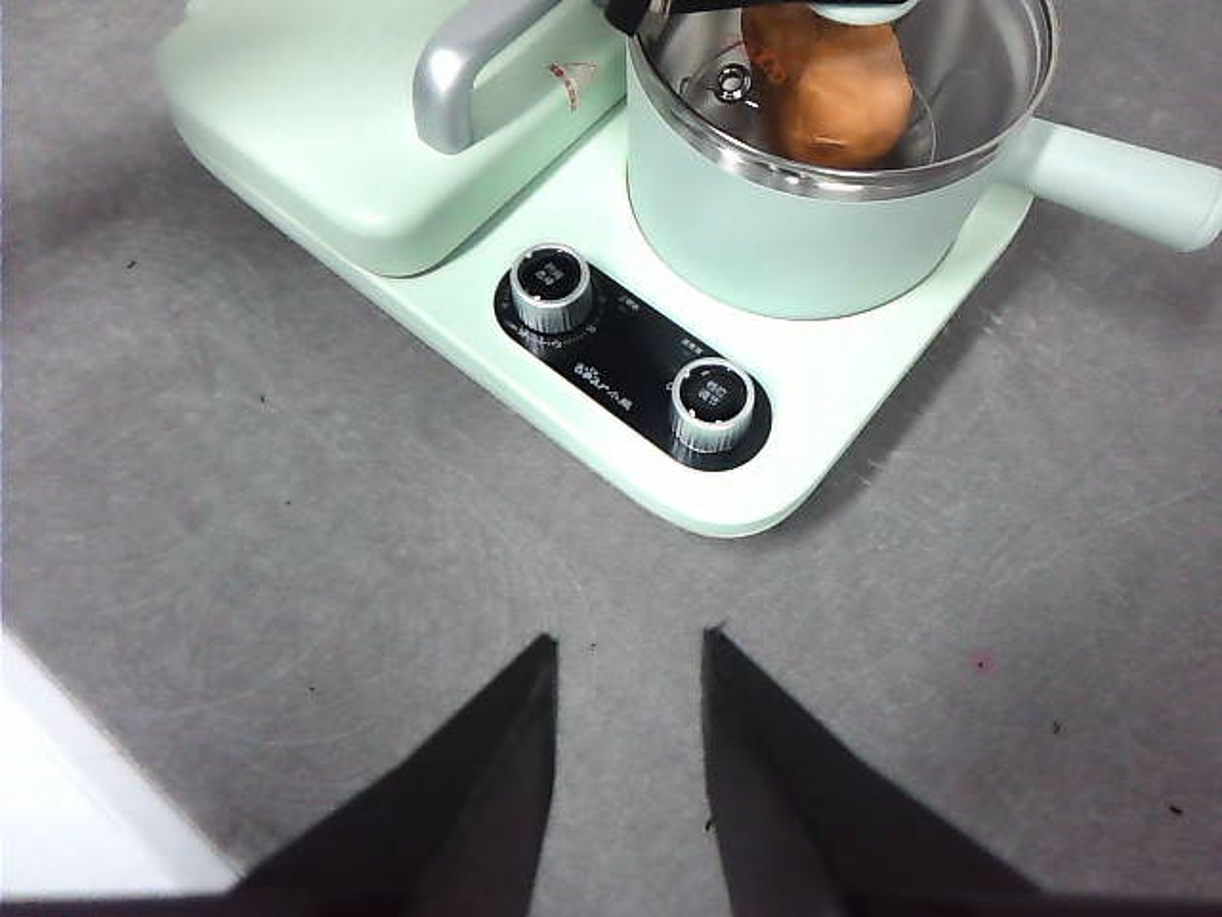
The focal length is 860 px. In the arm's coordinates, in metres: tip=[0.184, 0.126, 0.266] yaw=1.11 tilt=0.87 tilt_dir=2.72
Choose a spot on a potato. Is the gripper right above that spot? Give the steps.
Potato: at (823, 90)
Spot straight below the gripper: (645, 828)
Gap right in the picture ≈ 0.067 m
Gap up in the picture ≈ 0.241 m
Picture right, in the arm's axes = (cos(yaw), sin(yaw)) = (cos(1.11), sin(1.11)) = (0.445, 0.896)
Picture up, in the arm's axes = (-sin(yaw), cos(yaw)) = (-0.896, 0.445)
Move = gap right × picture right + gap up × picture up = 0.067 × (0.445, 0.896) + 0.241 × (-0.896, 0.445) = (-0.186, 0.167) m
Goal = tip + move = (0.184, 0.126) + (-0.186, 0.167) = (-0.002, 0.293) m
Length of the move = √((-0.186)² + 0.167²) = 0.250 m
Lined up (within 0.02 m)? 0.250 ≥ 0.02, so no
